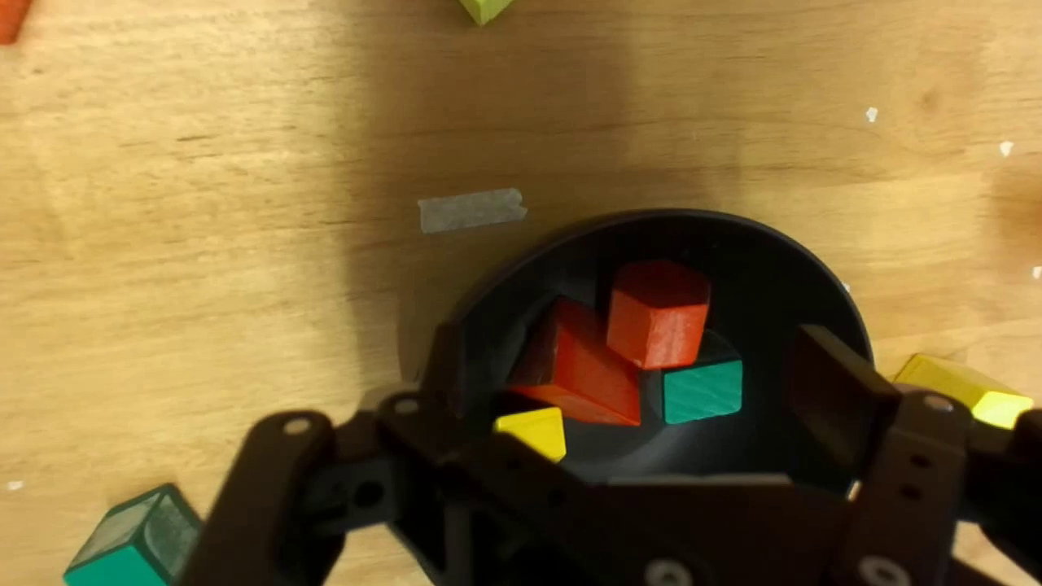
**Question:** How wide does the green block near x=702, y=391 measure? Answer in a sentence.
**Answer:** A grasp on the green block near x=702, y=391 requires a jaw opening of about 0.032 m.

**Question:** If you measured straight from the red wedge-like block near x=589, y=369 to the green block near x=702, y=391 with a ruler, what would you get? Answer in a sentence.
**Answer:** Measured point to point, the red wedge-like block near x=589, y=369 and the green block near x=702, y=391 are 0.047 m apart.

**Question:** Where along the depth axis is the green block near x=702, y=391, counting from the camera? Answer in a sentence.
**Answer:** The distance between the camera and the green block near x=702, y=391 comes out to 0.233 m.

